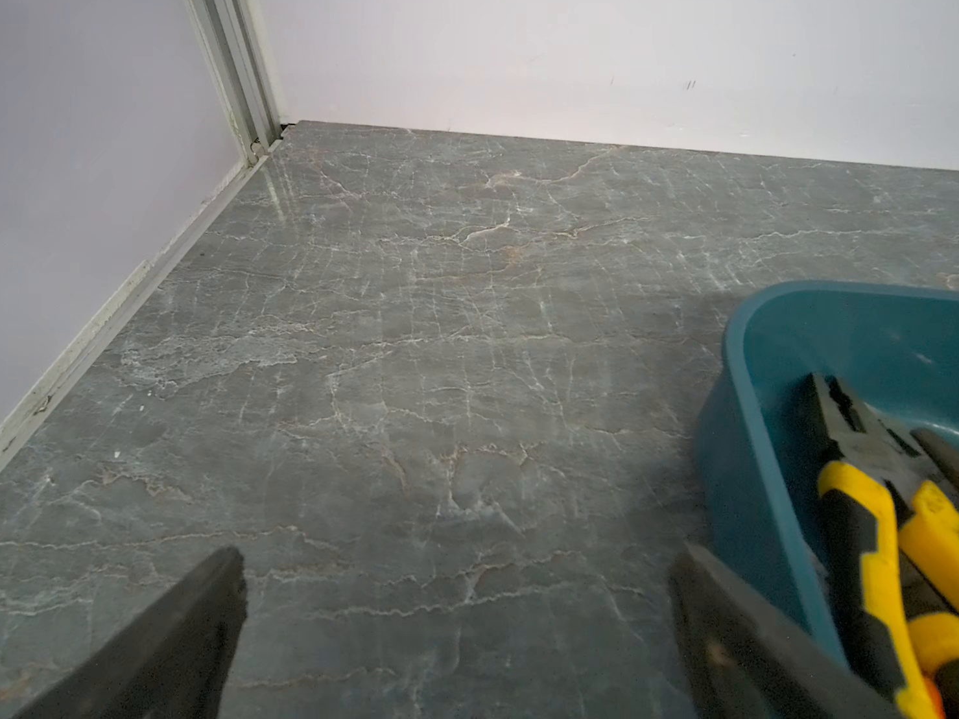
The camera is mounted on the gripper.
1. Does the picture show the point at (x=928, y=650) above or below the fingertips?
In the picture, the point at (x=928, y=650) is below the fingertips.
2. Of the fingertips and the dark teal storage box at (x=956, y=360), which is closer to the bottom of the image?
The fingertips are nearer the bottom of the image than the dark teal storage box at (x=956, y=360).
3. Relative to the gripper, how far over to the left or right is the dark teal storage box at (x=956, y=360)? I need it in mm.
The off-center distance of the dark teal storage box at (x=956, y=360) from the gripper centerline is 215 mm right.
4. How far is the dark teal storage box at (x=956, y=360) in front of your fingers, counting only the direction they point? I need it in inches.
The remaining forward travel before the fingers are even with the dark teal storage box at (x=956, y=360) is 3.8 in.
